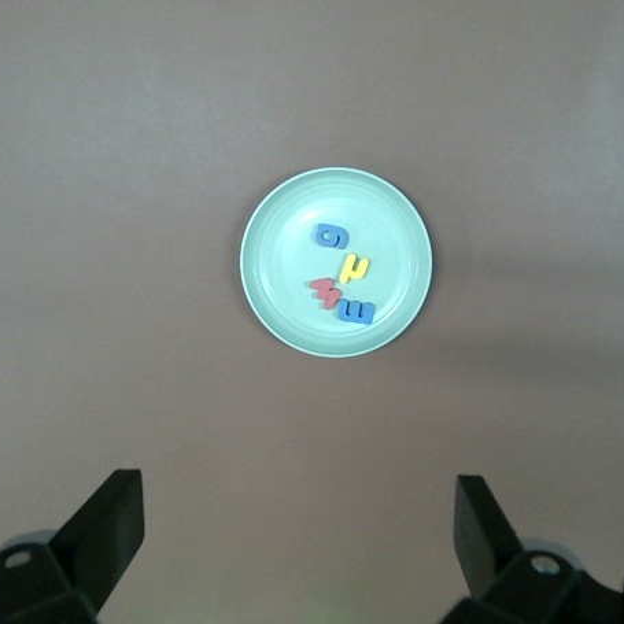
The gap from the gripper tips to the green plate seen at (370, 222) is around 0.429 metres.
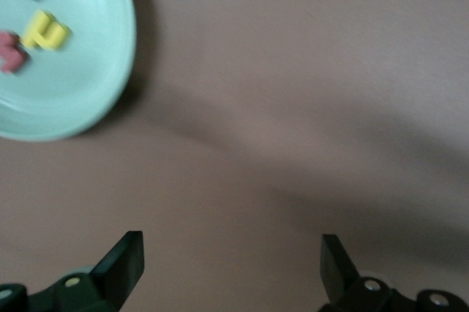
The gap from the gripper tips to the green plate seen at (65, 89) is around 0.205 metres.
